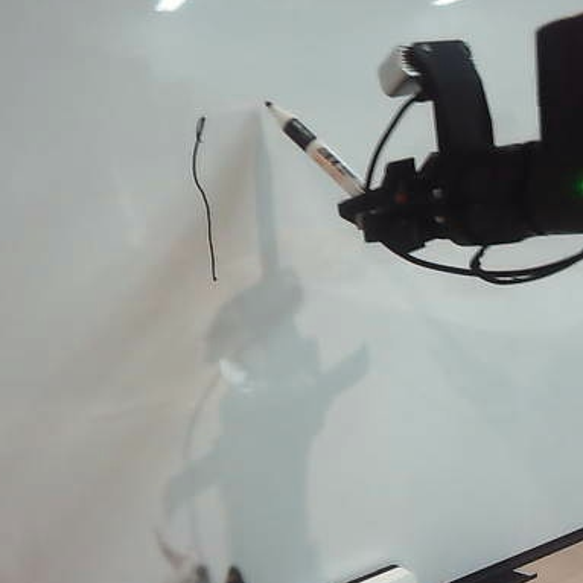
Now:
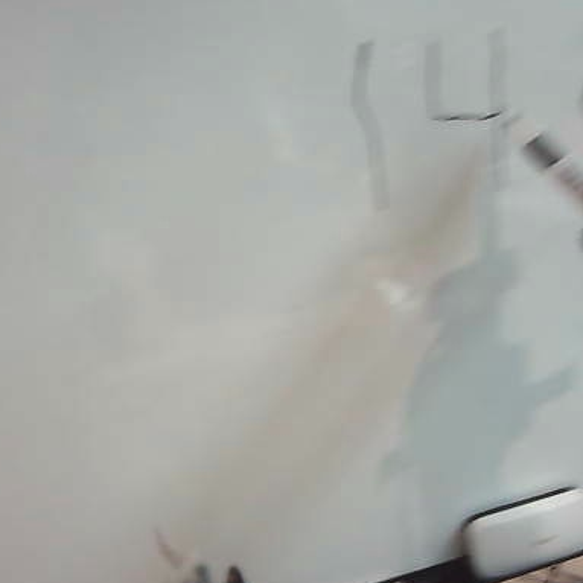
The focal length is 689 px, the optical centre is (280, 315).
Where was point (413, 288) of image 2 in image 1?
[243, 362]
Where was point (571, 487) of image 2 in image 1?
[394, 565]
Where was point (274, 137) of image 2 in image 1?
[102, 203]
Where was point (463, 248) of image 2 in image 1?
[292, 324]
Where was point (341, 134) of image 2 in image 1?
[172, 205]
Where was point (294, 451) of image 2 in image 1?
[114, 539]
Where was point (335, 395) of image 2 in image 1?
[161, 474]
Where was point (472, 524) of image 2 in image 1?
out of view
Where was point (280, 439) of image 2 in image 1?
[99, 525]
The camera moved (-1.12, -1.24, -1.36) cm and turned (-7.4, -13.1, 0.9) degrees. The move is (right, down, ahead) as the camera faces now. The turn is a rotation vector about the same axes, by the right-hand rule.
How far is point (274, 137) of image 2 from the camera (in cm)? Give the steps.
In image 1: (102, 203)
Lens distortion: small
With the camera's turn undone = (102, 203) rotated by (7.4, 13.1, -0.9) degrees = (258, 116)
Parallax in y = 116 - 137 = -21 px
Pixels from centre = 116 - 315 = -199 px
Depth = (focal length * move down - pixels from centre * move ahead) / parallax = (689 * (-1.24) - (-199) * (-1.36)) / (-21) = (-854.36 - 270.64) / (-21) = -1125 / (-21) = 53.6 cm
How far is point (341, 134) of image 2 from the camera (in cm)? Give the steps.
In image 1: (172, 205)
Lens distortion: small
With the camera's turn undone = (172, 205) rotated by (7.4, 13.1, -0.9) degrees = (327, 113)
Parallax in y = 113 - 134 = -21 px
Pixels from centre = 113 - 315 = -202 px
Depth = (focal length * move down - pixels from centre * move ahead) / parallax = (689 * (-1.24) - (-202) * (-1.36)) / (-21) = (-854.36 - 274.72) / (-21) = -1129.08 / (-21) = 53.8 cm
